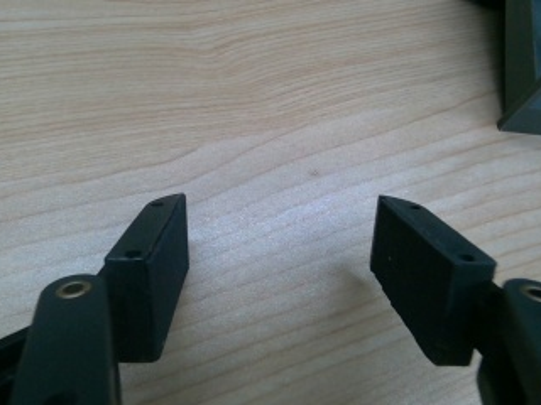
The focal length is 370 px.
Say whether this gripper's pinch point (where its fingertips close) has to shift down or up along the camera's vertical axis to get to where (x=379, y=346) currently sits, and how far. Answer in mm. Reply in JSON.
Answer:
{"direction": "down", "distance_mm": 34}

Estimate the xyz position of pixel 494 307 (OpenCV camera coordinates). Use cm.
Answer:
(3.9, 1.9, 6.7)

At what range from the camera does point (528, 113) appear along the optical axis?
0.148m

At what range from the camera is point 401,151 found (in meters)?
0.143

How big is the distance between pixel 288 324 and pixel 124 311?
2.13 inches

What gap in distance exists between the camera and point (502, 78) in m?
0.170

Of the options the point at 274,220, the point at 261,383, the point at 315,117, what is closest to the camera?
the point at 261,383

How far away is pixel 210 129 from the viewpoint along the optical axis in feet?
0.442

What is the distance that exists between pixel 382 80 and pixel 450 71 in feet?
0.110

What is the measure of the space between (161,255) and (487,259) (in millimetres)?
61

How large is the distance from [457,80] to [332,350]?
5.13 inches

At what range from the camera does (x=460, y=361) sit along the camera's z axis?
74mm

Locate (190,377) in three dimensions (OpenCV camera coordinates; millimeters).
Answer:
(-22, 47, 97)

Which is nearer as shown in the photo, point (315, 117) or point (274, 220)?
point (274, 220)

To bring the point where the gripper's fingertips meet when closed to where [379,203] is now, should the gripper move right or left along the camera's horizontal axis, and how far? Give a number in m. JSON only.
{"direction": "right", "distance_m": 0.026}

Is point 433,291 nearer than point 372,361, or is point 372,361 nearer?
point 433,291

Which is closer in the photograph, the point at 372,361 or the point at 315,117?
the point at 372,361

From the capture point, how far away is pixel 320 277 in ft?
0.378

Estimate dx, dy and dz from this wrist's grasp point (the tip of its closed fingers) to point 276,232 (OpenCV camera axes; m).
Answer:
(0.000, 0.002, 0.006)

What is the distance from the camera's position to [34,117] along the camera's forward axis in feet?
0.413

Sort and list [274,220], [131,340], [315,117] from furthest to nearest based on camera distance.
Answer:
[315,117] > [274,220] > [131,340]

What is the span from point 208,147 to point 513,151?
120 millimetres

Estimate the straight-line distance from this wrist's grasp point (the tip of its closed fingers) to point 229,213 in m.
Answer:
0.017

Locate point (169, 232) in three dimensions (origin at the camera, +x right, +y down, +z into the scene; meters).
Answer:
(-0.022, 0.006, 0.079)

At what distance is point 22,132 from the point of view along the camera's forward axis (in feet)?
0.401

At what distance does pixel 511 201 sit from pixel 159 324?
132mm

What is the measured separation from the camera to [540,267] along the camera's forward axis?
0.129m
